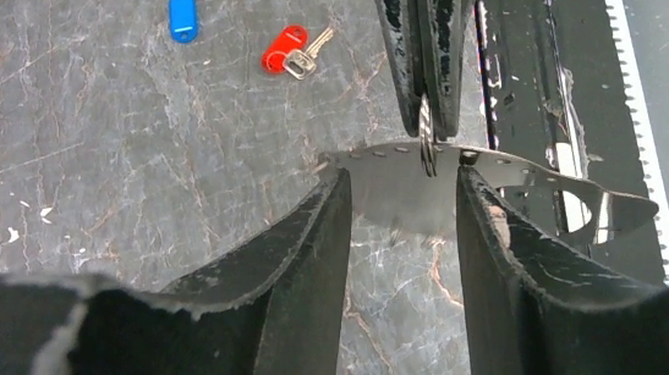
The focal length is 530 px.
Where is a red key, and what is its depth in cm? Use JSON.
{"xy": [290, 40], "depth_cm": 43.5}
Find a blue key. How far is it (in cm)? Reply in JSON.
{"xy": [181, 1], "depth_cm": 44.3}
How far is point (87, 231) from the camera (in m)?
0.377
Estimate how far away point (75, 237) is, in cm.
37.5
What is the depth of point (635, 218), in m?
0.394
